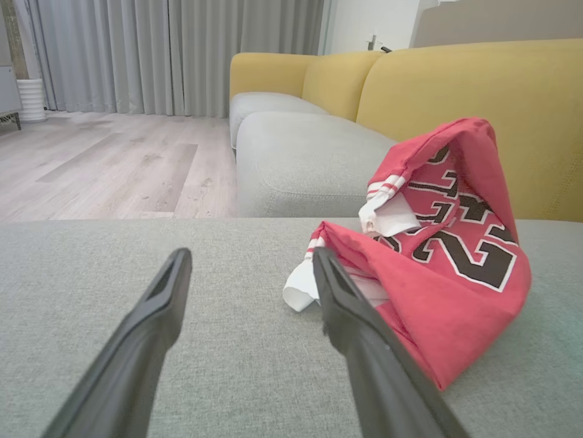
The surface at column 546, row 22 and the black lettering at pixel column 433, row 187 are 45.9 in apart.
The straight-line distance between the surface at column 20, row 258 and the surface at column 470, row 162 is 17.2 in.
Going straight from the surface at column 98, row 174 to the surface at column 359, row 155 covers 53.7 in.
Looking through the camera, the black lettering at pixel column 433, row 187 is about 12.2 in away.
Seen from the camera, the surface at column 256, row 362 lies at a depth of 7.7 in.
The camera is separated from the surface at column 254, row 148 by 37.2 in.
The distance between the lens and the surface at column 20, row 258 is 10.9 in.
